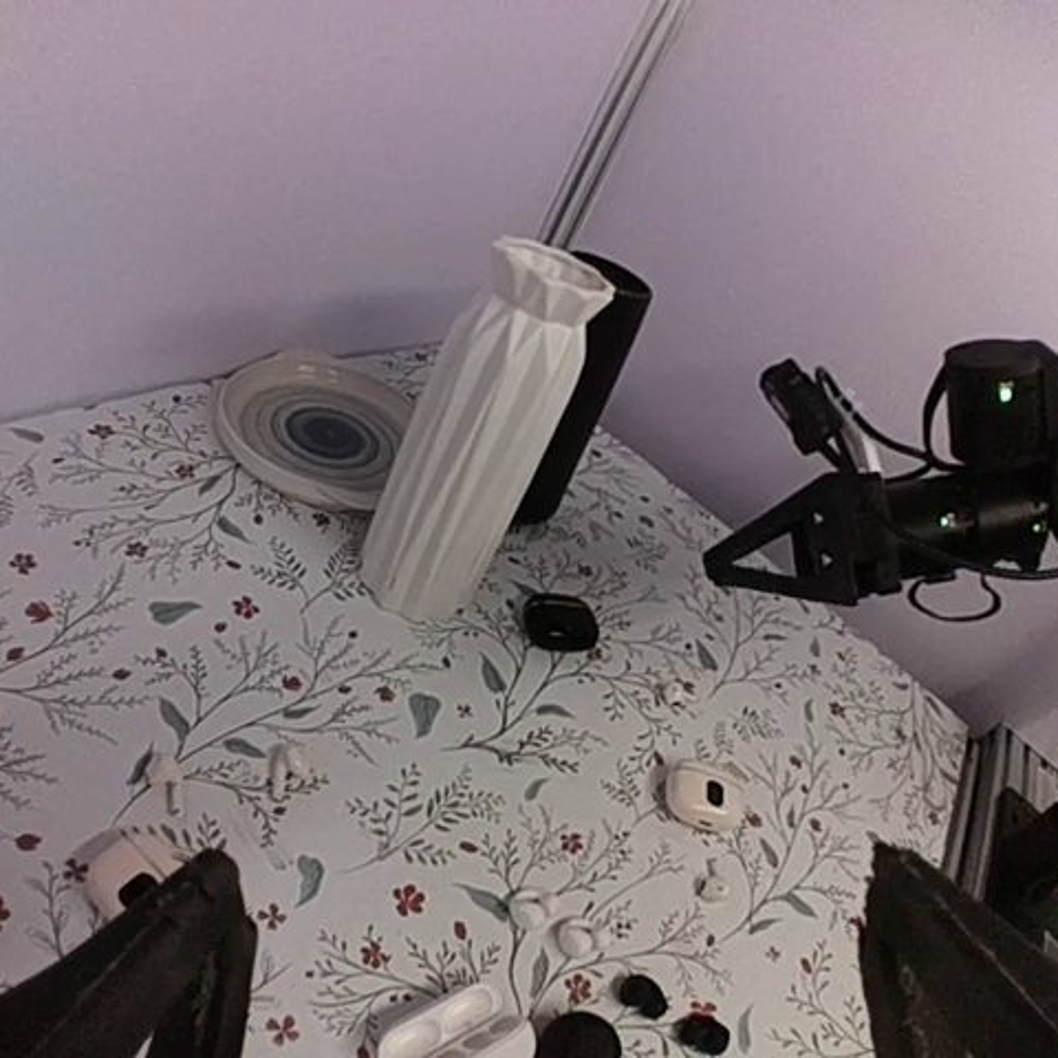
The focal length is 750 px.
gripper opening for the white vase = 7.3 cm
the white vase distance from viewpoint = 37.9 cm
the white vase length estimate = 24.2 cm
